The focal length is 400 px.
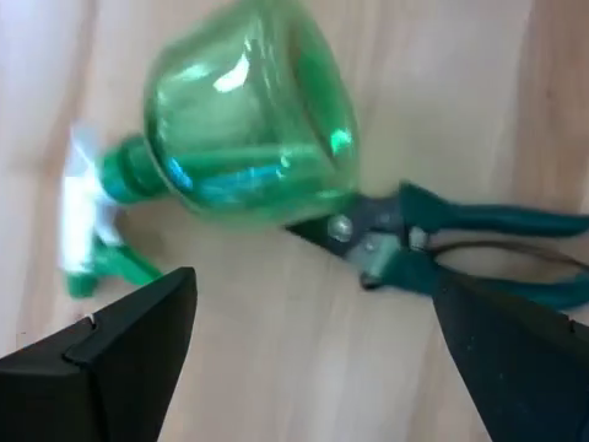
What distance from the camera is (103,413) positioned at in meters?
0.060

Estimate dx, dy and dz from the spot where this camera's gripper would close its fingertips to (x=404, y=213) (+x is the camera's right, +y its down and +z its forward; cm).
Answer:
(4.9, -2.4, 9.5)

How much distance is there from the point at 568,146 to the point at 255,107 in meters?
0.164

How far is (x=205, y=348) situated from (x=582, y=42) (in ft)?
0.839

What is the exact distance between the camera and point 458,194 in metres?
0.210

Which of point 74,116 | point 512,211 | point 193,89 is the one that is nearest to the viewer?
point 193,89

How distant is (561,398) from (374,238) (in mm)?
141

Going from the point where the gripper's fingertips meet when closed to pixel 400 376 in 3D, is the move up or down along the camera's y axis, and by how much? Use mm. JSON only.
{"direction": "down", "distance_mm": 65}

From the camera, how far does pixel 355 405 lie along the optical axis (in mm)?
221

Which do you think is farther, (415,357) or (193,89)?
(415,357)

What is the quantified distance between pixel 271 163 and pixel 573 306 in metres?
0.171

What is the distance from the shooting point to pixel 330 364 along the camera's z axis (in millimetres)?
221

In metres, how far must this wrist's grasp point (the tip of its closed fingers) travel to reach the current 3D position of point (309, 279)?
0.112

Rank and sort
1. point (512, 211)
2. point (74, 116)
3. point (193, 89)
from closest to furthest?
point (193, 89) → point (512, 211) → point (74, 116)

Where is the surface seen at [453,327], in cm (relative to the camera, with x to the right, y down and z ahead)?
(3.9, 2.6, 9.9)

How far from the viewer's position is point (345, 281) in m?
0.219

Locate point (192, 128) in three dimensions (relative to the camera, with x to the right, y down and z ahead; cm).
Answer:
(-3.8, -3.5, 14.7)

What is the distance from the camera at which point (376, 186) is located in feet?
0.705

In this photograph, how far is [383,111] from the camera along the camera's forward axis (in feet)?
0.698

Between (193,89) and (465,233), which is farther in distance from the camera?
(465,233)

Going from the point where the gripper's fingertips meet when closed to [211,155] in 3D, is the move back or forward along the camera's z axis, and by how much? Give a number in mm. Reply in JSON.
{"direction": "forward", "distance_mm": 39}

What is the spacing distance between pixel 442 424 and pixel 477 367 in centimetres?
15.4

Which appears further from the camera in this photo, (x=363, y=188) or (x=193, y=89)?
(x=363, y=188)

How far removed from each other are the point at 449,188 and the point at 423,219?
25 mm

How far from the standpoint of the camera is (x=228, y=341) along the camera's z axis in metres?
0.228

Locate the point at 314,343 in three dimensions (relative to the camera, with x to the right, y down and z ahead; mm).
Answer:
(11, 68, 222)

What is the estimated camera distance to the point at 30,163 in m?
0.238
